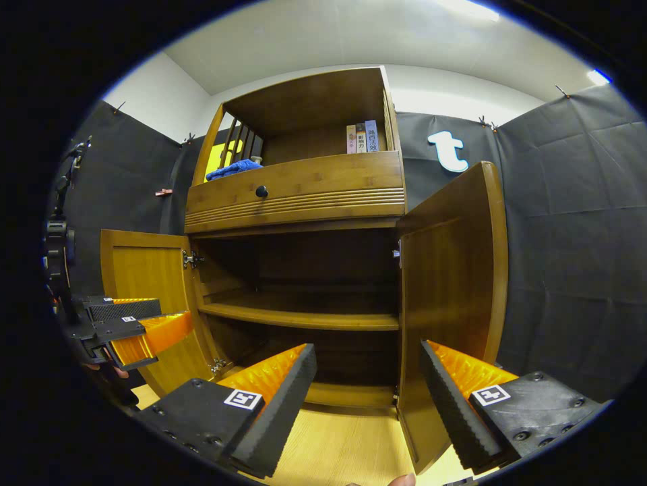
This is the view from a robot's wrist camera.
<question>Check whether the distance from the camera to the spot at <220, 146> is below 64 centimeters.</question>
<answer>nope</answer>
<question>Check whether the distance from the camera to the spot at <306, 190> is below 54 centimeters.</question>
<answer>yep</answer>
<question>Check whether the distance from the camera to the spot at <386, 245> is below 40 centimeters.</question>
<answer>nope</answer>
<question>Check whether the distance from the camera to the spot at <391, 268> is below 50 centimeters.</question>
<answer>nope</answer>
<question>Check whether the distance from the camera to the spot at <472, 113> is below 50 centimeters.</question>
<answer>nope</answer>
